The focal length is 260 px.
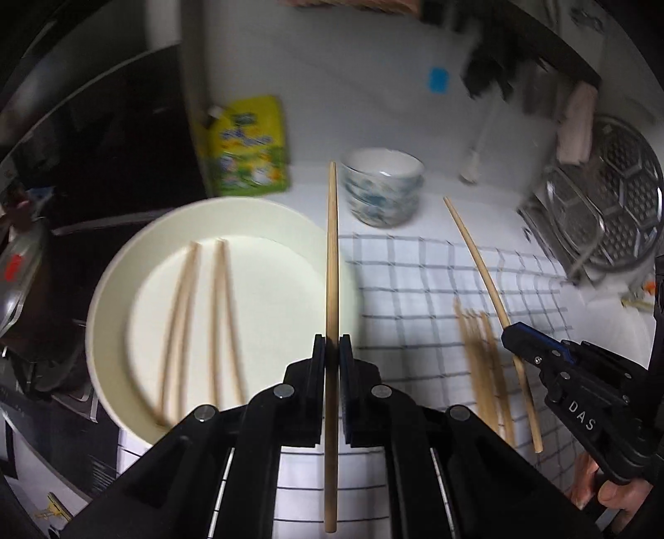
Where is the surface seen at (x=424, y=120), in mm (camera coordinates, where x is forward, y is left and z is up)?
(356, -159, 272)

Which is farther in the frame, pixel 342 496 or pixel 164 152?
pixel 164 152

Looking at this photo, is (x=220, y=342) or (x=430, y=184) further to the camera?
(x=430, y=184)

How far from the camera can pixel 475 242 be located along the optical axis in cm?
40.4

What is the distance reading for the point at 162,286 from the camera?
0.276 m

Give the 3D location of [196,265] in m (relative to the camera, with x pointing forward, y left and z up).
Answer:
(0.298, 0.177, 0.016)

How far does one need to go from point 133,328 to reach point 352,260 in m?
0.303

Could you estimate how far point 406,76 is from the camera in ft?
0.967

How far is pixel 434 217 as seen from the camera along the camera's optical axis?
1.413 ft

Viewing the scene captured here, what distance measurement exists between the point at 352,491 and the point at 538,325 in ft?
1.187

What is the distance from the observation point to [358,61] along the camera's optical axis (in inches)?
11.01

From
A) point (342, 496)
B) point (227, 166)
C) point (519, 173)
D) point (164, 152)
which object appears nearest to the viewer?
point (342, 496)

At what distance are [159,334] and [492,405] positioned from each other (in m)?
0.404

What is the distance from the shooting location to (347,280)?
0.236m

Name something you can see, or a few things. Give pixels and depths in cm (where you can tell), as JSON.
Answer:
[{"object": "dark check", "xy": [435, 282], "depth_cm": 33.9}, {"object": "white table", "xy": [467, 219]}, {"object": "metal rack", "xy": [602, 199]}, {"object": "yellow-green pouch", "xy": [249, 145], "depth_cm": 36.7}]

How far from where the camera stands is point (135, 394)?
0.630ft

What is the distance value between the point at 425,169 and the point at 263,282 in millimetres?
367

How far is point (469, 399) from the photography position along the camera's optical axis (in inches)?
9.63
